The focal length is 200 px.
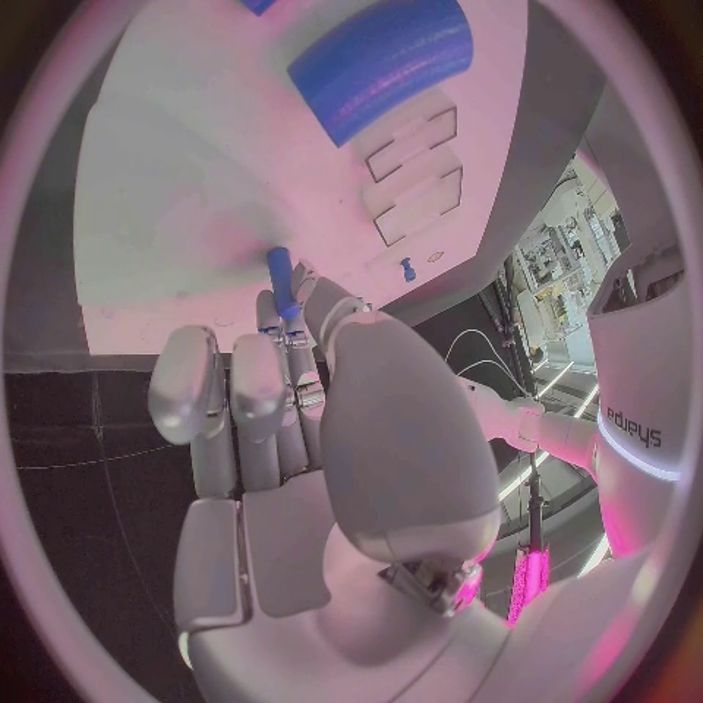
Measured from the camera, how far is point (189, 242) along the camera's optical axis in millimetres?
94

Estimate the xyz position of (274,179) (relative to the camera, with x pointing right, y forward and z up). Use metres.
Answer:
(-0.038, 0.088, 0.075)

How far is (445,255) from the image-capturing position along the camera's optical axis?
24.9 centimetres

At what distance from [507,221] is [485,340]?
55.6 cm

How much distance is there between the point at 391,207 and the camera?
11.2 centimetres

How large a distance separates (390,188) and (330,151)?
1.59 inches

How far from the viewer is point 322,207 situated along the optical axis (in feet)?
0.39

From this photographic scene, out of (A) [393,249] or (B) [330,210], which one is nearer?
(B) [330,210]

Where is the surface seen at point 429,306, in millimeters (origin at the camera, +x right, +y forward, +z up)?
(247, 534, 103)

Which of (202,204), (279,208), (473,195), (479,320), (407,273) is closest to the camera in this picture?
(202,204)

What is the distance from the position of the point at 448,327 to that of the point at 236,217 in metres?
0.78

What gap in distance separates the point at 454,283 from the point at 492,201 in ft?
0.88

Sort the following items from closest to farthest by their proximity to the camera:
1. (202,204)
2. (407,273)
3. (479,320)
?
(202,204), (407,273), (479,320)

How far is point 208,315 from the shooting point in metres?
0.17

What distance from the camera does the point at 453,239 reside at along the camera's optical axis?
0.21m

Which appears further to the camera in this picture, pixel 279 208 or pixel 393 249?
pixel 393 249

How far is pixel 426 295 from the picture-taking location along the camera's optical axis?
41.3cm

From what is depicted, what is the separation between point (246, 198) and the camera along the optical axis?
0.297 ft

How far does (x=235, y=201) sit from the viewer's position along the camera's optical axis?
8.8cm

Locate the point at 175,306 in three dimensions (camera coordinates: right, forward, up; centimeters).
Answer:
(-14.8, 13.4, 3.1)

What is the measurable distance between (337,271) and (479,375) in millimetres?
724

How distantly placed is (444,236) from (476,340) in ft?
2.05

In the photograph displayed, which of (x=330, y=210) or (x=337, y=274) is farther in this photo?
(x=337, y=274)
